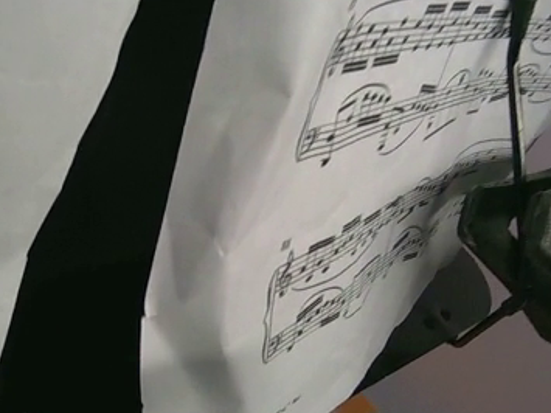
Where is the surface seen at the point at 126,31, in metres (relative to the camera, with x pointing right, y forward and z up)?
(-0.018, 0.073, 0.021)

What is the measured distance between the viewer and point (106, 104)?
3.23 inches

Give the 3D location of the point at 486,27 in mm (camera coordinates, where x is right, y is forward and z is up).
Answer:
(51, 158, 44)

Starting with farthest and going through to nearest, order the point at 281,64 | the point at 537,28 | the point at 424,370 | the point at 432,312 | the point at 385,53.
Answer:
the point at 424,370
the point at 432,312
the point at 537,28
the point at 385,53
the point at 281,64

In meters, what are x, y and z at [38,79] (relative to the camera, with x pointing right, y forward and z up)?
(-0.027, 0.067, 0.014)

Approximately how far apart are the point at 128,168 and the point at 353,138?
0.174 feet

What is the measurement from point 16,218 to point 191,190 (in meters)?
0.029

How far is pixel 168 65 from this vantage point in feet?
0.280

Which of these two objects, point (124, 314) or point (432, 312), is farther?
point (432, 312)

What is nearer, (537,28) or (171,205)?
(171,205)

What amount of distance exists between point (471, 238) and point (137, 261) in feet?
0.344

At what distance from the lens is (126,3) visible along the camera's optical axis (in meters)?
0.071

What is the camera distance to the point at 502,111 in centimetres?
19.9

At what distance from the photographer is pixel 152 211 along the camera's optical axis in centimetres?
9.8

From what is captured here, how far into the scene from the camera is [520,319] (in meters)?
0.755

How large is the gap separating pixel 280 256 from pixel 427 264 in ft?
0.335

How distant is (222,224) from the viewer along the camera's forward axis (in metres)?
0.100

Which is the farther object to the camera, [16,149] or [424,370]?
[424,370]

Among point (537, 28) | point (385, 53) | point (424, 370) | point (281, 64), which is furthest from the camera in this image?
point (424, 370)

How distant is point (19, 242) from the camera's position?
0.256ft

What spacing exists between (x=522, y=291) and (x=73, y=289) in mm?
133

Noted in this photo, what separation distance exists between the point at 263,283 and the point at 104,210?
0.129 feet

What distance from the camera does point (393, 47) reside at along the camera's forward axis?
0.126 meters
